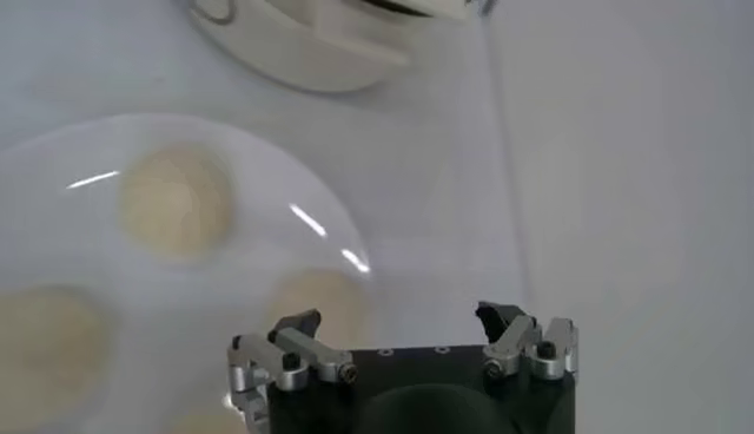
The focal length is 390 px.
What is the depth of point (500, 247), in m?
0.523
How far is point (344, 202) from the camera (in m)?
0.406
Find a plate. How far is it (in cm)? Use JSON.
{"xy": [179, 303], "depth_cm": 29.9}
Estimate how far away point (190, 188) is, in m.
0.309
